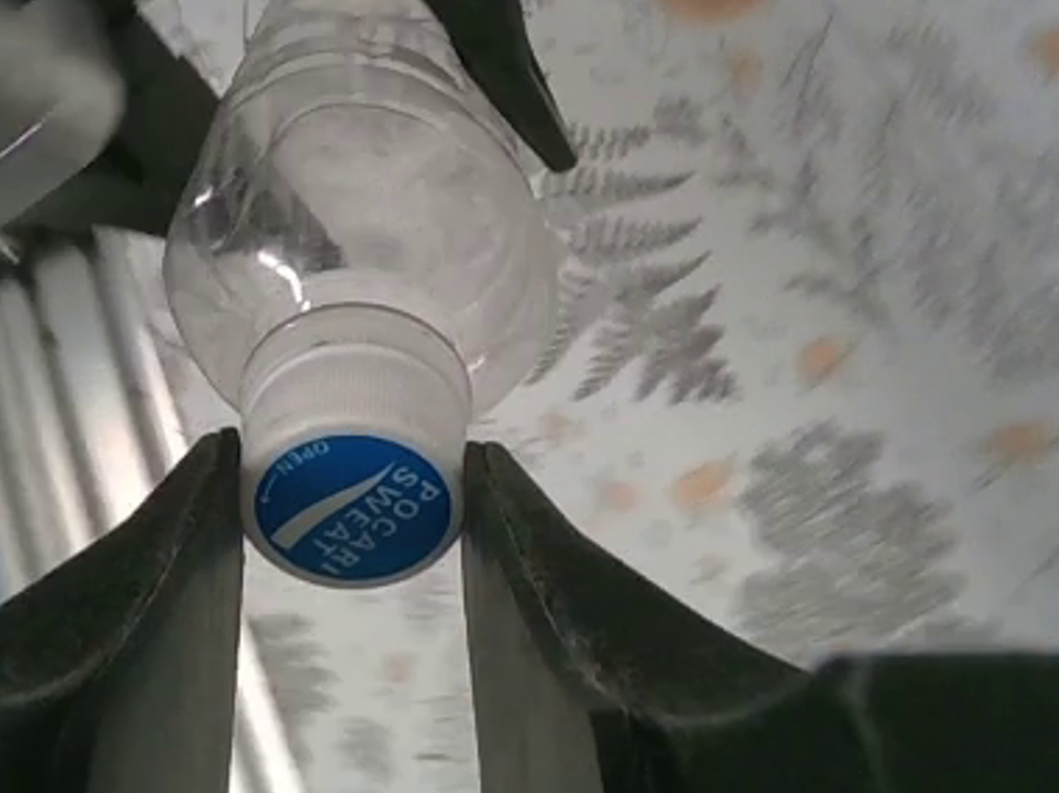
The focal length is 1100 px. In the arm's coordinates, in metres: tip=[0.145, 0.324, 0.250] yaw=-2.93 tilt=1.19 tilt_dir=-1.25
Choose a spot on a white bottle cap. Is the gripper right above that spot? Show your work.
White bottle cap: at (353, 495)
Where the gripper would land: (358, 460)
Offset right in the image ~ 0.007 m
Offset up in the image ~ -0.009 m
Image right, in the arm's axes = (cos(yaw), sin(yaw)) = (cos(-2.93), sin(-2.93)) = (-0.978, -0.210)
Image up, in the arm's axes = (-sin(yaw), cos(yaw)) = (0.210, -0.978)
Move = offset right * image right + offset up * image up = 0.007 * (-0.978, -0.210) + (-0.009) * (0.210, -0.978) = (-0.009, 0.007) m
Target = tip + move = (0.145, 0.324) + (-0.009, 0.007) = (0.136, 0.331) m
Distance to move = sqrt((-0.009)**2 + 0.007**2) = 0.011 m
Lined up (within 0.02 m)? 0.011 < 0.02, so yes
